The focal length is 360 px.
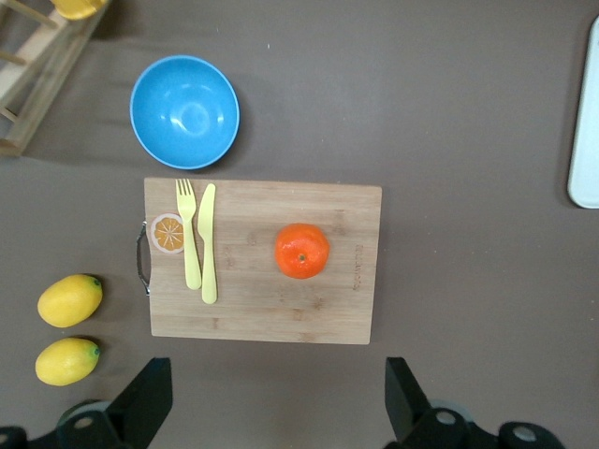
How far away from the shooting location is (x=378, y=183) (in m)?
0.515

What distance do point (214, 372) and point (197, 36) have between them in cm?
49.4

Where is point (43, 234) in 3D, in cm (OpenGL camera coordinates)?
(-38.4, -0.9, -53.2)

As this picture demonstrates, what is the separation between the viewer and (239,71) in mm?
489

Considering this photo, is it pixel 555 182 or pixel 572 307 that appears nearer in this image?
pixel 555 182

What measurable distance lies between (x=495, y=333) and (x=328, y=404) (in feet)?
0.935

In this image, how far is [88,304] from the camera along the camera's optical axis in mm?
511

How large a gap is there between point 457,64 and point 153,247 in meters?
0.491

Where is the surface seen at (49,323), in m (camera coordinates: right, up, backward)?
(-0.394, -0.147, -0.558)

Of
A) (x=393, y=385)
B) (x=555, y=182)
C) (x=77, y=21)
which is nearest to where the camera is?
(x=393, y=385)

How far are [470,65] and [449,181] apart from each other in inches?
6.18

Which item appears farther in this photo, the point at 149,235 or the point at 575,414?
the point at 575,414

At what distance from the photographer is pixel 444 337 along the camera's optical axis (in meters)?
0.557

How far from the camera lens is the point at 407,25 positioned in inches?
18.79

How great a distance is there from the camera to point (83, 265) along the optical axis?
0.541 m

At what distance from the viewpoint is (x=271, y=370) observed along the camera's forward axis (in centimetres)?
57.0

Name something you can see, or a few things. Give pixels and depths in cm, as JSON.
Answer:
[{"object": "orange", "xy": [302, 251], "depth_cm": 46.0}]

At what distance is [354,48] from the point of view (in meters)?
0.483
